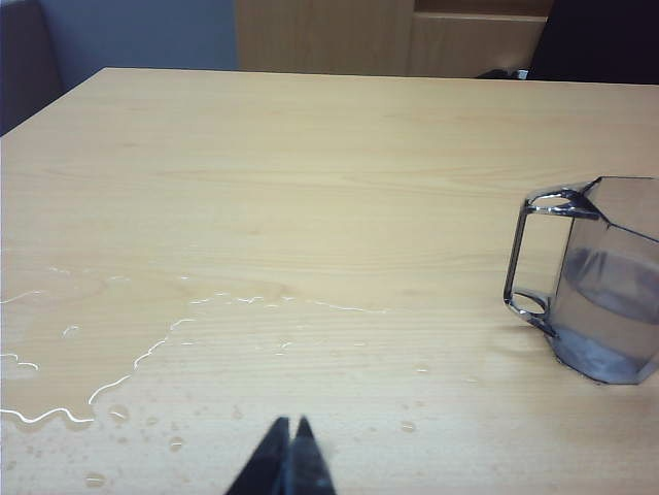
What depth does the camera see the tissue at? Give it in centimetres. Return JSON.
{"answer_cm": null}
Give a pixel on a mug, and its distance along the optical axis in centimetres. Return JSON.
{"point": [608, 290], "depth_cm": 24.7}
